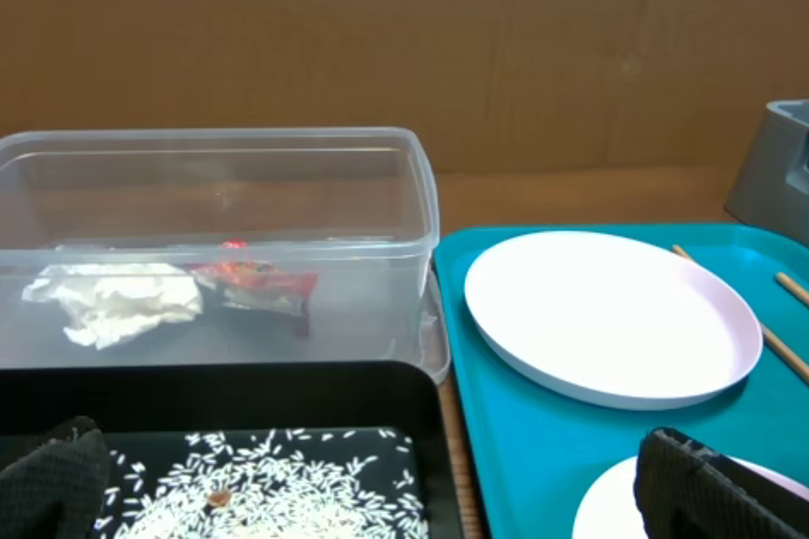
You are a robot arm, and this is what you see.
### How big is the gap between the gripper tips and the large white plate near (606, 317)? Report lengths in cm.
The large white plate near (606, 317) is 33.1 centimetres away.

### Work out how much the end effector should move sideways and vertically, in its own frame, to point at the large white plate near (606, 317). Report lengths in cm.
To line the gripper up with the large white plate near (606, 317) in its own frame, it should move 16.1 centimetres to the right and 13.7 centimetres down.

